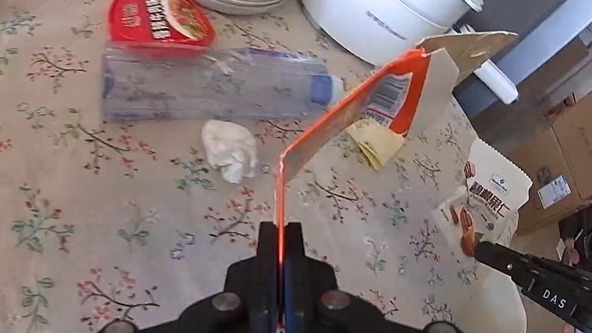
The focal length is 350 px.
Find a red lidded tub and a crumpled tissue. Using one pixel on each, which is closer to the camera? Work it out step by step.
Red lidded tub: at (160, 14), depth ~ 30.0 cm
Crumpled tissue: at (230, 149), depth ~ 26.0 cm
Compare the depths: 26.0 < 30.0
Closer to the camera: crumpled tissue
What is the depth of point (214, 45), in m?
0.350
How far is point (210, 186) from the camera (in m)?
0.269
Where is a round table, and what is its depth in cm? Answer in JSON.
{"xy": [14, 219], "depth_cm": 17.9}
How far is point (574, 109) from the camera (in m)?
0.911
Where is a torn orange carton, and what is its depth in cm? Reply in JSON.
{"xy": [349, 113], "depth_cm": 13.2}
